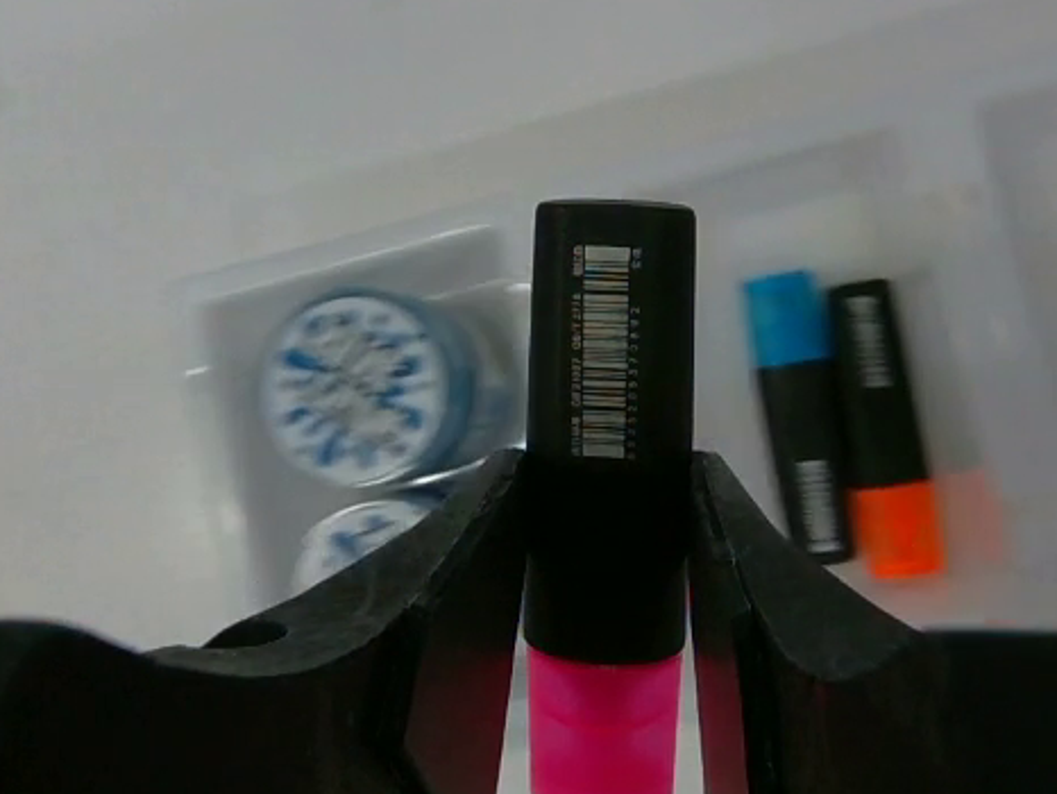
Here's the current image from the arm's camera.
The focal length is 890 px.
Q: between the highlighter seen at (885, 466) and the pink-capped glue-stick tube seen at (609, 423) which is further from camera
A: the highlighter
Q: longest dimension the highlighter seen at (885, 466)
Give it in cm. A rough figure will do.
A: approx. 10cm
